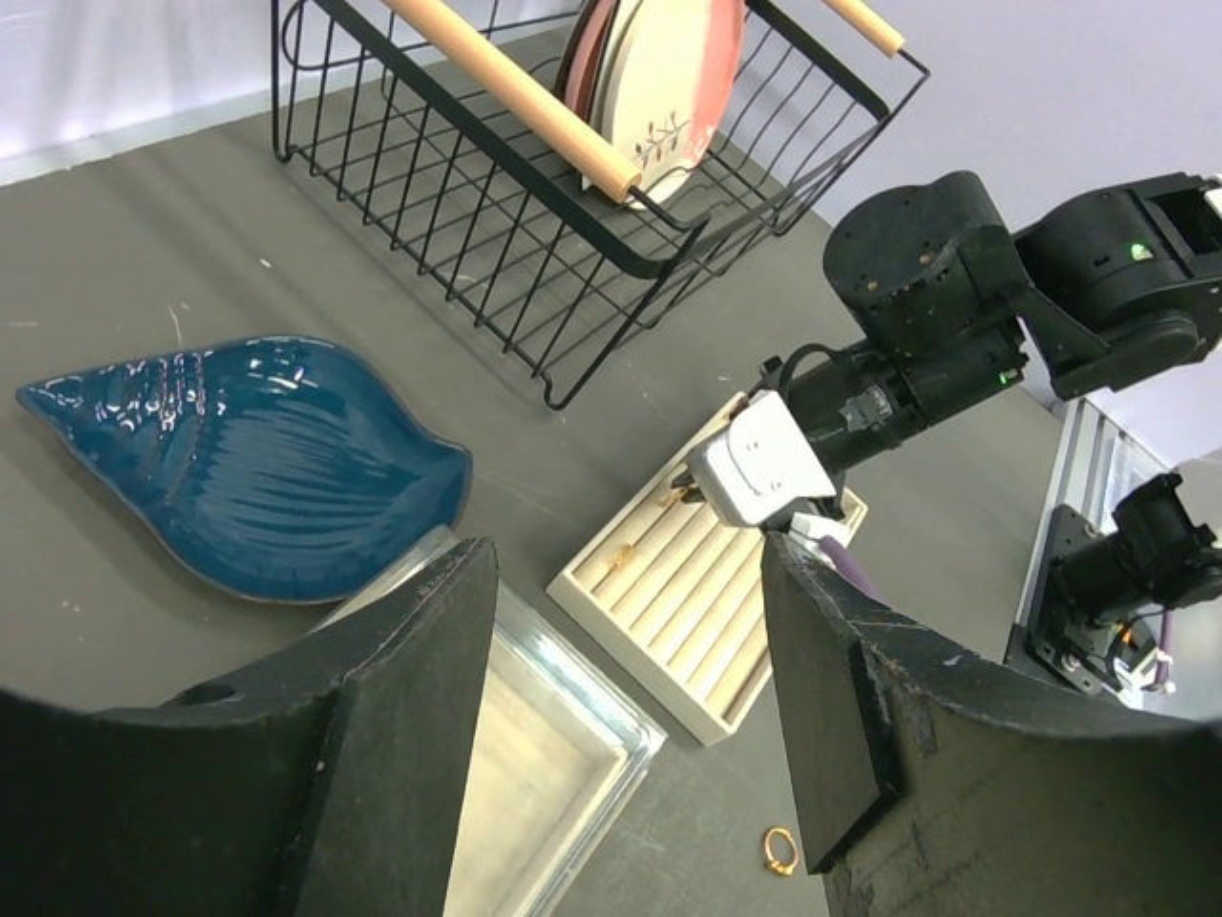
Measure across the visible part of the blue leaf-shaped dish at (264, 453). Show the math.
Physical size: about 14.5 cm
Opposite edges: (158, 536), (343, 348)
Apparent size = sqrt((343 - 158)^2 + (536 - 348)^2) = 264 px
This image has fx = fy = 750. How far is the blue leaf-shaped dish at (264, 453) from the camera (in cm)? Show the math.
Depth = focal length * physical size / apparent size = 750 * 14.5 / 264 = 41.2 cm
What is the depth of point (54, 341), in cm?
40.0
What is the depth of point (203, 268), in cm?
46.3
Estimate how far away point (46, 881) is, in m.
0.04
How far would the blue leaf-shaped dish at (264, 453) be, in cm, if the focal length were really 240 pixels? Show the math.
Depth = focal length * physical size / apparent size = 240 * 14.5 / 264 = 13.2 cm
